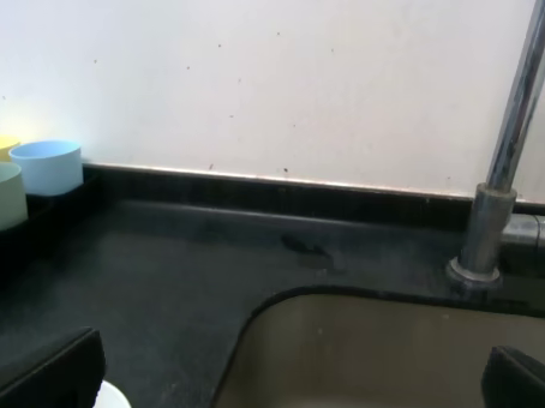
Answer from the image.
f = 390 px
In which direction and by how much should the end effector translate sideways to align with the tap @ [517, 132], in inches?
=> Right 7.6 inches
